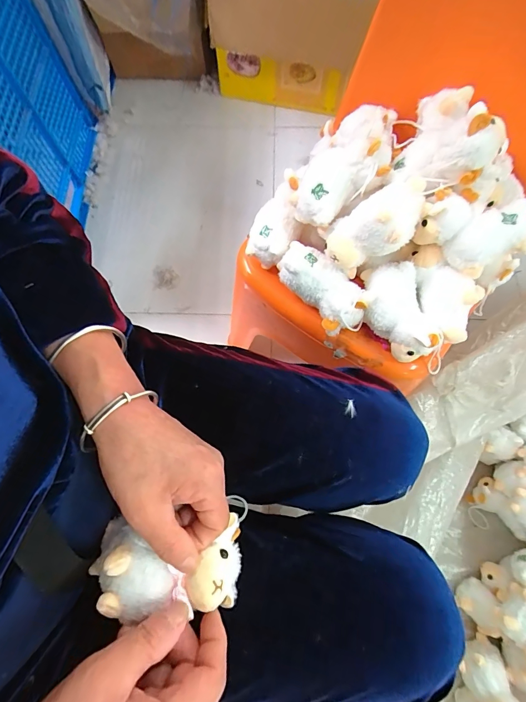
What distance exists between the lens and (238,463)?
0.329m

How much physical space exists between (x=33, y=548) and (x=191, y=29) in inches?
45.20

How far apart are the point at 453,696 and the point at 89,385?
793 mm

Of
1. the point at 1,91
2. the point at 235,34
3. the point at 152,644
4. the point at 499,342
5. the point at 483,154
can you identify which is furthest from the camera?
the point at 235,34

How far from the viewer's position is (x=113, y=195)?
95.8 cm

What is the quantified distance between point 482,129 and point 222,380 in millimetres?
357

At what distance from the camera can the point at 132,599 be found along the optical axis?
244mm

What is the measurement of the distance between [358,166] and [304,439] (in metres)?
0.311

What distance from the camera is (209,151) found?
1.057 m

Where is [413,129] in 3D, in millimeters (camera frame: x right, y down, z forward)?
(191, -281, 445)

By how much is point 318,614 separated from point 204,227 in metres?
0.915

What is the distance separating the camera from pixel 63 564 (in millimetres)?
242

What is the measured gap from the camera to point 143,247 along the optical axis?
0.935m

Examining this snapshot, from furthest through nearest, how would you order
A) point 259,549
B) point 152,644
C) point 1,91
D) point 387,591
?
point 1,91, point 259,549, point 387,591, point 152,644

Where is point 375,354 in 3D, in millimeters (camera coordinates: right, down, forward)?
(147, 4, 459)

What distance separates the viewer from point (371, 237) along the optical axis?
1.283 ft

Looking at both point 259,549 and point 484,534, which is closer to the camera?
point 259,549

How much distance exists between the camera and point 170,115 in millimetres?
1043

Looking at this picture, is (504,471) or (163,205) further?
(163,205)

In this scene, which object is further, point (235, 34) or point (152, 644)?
point (235, 34)

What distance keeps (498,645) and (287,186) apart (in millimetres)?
810

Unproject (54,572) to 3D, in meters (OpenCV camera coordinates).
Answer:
(-0.142, 0.151, 0.240)

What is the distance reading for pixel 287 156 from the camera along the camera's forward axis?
3.334 ft
